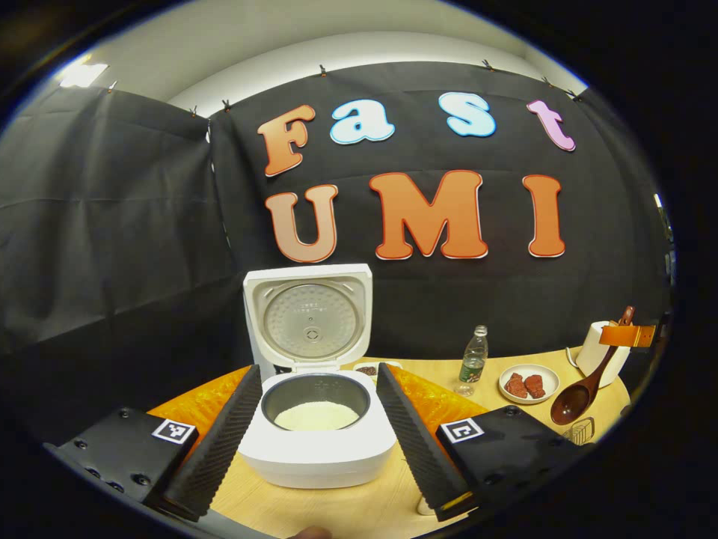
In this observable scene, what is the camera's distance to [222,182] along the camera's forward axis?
95.0cm

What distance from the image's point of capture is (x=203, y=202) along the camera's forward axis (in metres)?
0.848

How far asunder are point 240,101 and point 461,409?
1512 millimetres

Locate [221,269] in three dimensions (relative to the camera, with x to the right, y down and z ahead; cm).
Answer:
(-58.3, 0.1, 90.2)

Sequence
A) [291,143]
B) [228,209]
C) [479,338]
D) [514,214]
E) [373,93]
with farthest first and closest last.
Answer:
[228,209] > [291,143] > [373,93] > [514,214] > [479,338]

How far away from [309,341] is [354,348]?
0.098 meters

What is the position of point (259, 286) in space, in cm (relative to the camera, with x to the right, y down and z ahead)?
(-18.2, 3.6, 41.3)

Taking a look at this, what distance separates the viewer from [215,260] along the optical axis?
874mm

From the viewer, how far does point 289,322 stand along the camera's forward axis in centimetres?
45.3

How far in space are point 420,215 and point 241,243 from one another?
0.775 meters

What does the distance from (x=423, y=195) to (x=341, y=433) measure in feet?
2.319

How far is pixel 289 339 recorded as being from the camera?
0.466 metres

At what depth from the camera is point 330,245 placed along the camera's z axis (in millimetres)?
856

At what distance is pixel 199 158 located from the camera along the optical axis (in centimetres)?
86.0

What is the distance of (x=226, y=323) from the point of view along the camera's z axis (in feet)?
2.913

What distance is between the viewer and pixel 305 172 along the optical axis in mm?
829

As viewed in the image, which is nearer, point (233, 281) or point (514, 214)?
point (514, 214)

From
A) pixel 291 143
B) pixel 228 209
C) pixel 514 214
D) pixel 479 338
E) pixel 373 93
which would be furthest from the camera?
pixel 228 209

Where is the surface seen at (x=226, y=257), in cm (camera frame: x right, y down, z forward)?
(-58.7, -6.2, 95.2)

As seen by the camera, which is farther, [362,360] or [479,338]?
[362,360]

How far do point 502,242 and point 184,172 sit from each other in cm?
124.6

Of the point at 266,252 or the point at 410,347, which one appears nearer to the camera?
the point at 410,347

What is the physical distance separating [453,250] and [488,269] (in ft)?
0.426
